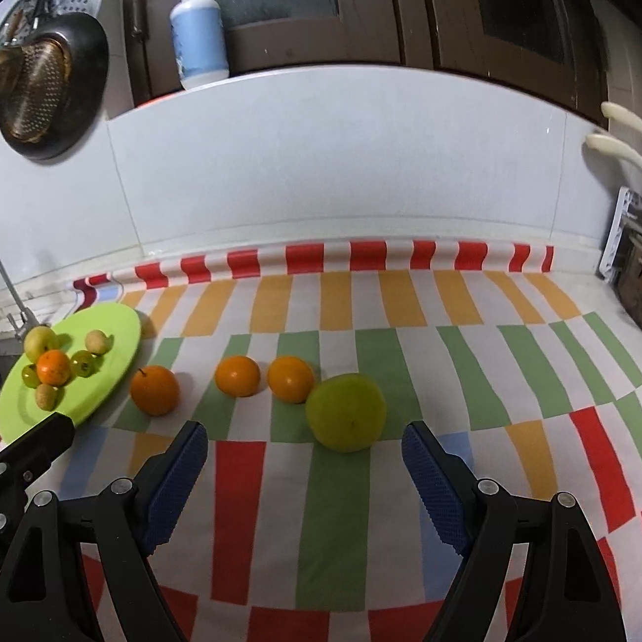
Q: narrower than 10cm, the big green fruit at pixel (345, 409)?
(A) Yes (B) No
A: A
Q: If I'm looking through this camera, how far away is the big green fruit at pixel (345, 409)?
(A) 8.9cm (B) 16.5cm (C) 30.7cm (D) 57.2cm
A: B
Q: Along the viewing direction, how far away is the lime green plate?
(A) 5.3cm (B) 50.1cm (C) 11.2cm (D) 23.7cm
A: D
